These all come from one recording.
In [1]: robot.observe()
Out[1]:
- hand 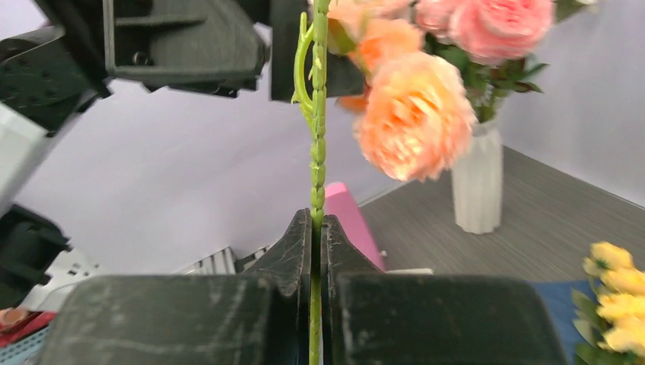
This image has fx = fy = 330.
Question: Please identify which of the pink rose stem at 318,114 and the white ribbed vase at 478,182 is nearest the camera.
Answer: the pink rose stem

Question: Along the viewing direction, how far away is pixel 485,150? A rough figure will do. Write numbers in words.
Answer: fifty-two centimetres

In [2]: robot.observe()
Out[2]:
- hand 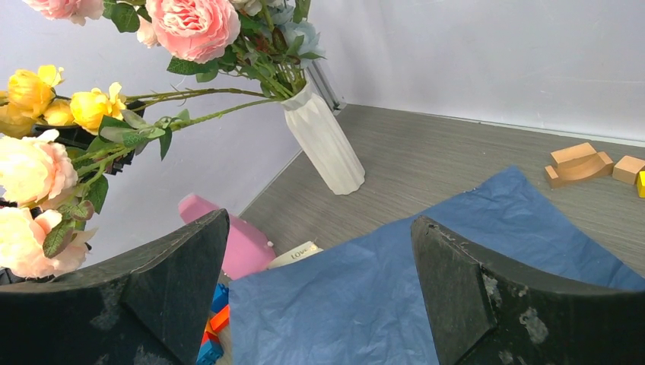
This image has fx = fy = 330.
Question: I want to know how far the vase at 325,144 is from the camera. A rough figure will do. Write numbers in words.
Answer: fifty-nine centimetres

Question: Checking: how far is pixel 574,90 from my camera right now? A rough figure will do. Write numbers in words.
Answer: fifty centimetres

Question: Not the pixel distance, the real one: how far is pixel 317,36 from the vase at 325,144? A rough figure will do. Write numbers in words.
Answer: eighteen centimetres

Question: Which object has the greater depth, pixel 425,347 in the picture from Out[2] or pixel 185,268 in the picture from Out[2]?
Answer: pixel 425,347 in the picture from Out[2]

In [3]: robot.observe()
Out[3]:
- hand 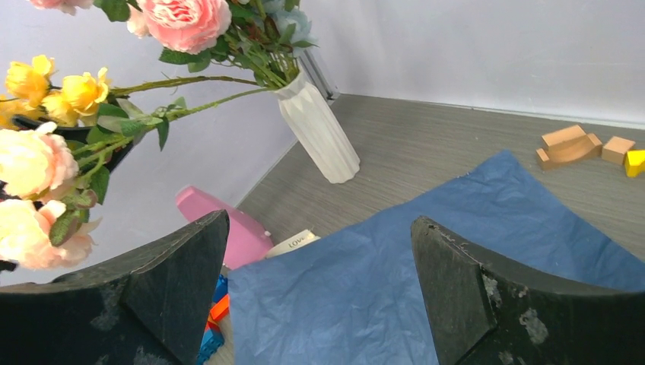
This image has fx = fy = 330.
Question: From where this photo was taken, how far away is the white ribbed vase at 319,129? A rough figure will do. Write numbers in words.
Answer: fifty-nine centimetres

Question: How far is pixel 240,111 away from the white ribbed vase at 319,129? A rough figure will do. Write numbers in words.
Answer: thirty-three centimetres

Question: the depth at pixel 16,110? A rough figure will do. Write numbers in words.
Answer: twenty-eight centimetres

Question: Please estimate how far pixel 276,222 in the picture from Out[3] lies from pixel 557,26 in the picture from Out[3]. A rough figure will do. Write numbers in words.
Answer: fifty-eight centimetres

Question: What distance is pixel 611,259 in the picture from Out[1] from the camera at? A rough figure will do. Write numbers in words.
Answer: forty-nine centimetres

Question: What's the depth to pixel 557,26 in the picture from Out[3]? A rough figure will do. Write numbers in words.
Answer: forty-six centimetres

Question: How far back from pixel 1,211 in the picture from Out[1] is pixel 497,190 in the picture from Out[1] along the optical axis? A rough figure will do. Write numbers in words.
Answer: twenty-seven centimetres

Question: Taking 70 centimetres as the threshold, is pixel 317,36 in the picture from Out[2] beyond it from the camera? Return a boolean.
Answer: false

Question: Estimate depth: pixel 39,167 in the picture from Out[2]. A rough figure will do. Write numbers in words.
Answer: twenty-eight centimetres

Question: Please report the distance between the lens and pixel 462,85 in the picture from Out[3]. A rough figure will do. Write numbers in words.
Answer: sixty-four centimetres

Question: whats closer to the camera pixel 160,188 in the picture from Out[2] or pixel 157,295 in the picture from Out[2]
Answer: pixel 157,295 in the picture from Out[2]

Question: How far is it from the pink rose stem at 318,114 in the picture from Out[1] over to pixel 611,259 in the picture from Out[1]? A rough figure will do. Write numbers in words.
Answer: fifty-eight centimetres

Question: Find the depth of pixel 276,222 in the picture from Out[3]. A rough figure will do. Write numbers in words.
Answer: seventy centimetres

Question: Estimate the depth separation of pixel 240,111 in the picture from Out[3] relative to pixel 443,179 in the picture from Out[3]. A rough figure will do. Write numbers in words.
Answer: twenty-six centimetres

